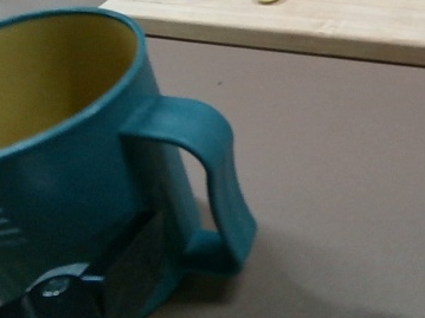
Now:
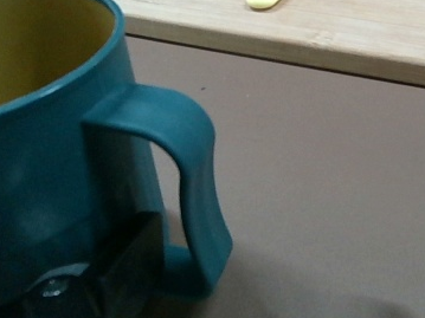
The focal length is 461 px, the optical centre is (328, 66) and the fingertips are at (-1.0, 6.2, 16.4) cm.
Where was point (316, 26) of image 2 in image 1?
[322, 15]
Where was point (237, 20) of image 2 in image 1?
[246, 15]
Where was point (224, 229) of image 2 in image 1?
[247, 214]
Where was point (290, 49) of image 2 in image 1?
[298, 39]
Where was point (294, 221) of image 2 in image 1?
[311, 201]
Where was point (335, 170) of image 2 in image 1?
[347, 153]
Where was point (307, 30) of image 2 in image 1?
[313, 20]
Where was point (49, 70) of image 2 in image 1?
[83, 89]
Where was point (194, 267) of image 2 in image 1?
[223, 248]
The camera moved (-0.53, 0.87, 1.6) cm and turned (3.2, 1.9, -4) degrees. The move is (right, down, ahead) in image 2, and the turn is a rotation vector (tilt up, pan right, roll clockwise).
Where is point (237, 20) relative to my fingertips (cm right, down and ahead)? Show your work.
In image 1: (246, 15)
Lens distortion: small
With the camera's turn undone = (246, 15) rotated by (-3.2, -1.9, 4) degrees = (233, 35)
Shift in y = 35 - 20 = 15 px
Pixels from centre = 35 - 66 = -31 px
Depth = (focal length * move down - pixels from centre * move ahead) / shift = (461 * 0.87 - (-31) * 1.6) / 15 = (401.07 - (-49.6)) / 15 = 450.67 / 15 = 30.0 cm
Right of the camera = (x - centre x) * depth / focal length = (237 - 328) * 30.0 / 461 = -5.9 cm
Down from the camera = (y - centre y) * depth / focal length = (20 - 66) * 30.0 / 461 = -3.0 cm
From the fingertips = (right, down, depth) - fingertips = (-5.9, -3.0, 30.0) - (-1.0, 6.2, 16.4) = (-4.9, -9.2, 13.6) cm
Between the fingers? no
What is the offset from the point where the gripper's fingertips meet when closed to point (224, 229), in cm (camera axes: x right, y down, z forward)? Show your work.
In image 1: (247, 214)
Lens distortion: small
With the camera's turn undone = (247, 214) rotated by (-3.2, -1.9, 4) degrees = (218, 237)
Shift in y = 237 - 229 = 8 px, too small to triangulate
Estimated depth ~ 15.2 cm
Right of the camera = (x - centre x) * depth / focal length = (224 - 328) * 15.2 / 461 = -3.4 cm
Down from the camera = (y - centre y) * depth / focal length = (229 - 66) * 15.2 / 461 = 5.4 cm
From the fingertips = (right, down, depth) - fingertips = (-3.4, 5.4, 15.2) - (-1.0, 6.2, 16.4) = (-2.4, -0.8, -1.2) cm
Between the fingers? maybe
